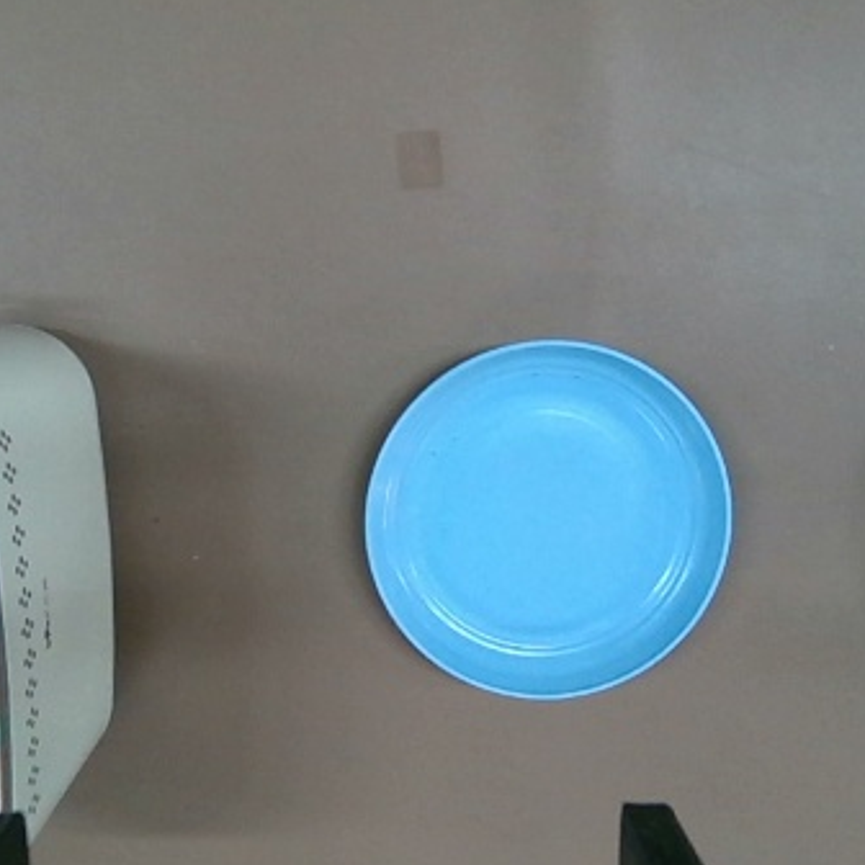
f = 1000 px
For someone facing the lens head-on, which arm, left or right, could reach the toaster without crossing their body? right
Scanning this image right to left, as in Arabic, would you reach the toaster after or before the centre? after
